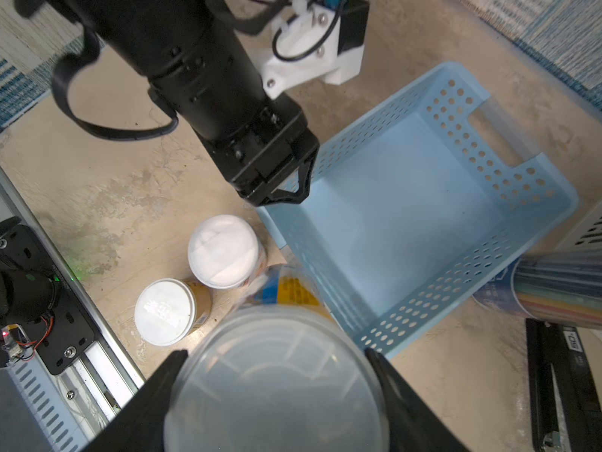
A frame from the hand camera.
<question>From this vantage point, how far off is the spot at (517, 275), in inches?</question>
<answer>11.8 in</answer>
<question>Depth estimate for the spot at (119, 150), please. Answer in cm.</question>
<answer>37.1 cm</answer>
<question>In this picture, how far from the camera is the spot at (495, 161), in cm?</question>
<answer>35.0 cm</answer>
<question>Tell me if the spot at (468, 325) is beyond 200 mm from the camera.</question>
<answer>yes</answer>
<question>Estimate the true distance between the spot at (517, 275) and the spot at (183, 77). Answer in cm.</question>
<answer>36.2 cm</answer>
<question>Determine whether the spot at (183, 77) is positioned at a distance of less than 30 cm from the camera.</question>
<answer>yes</answer>
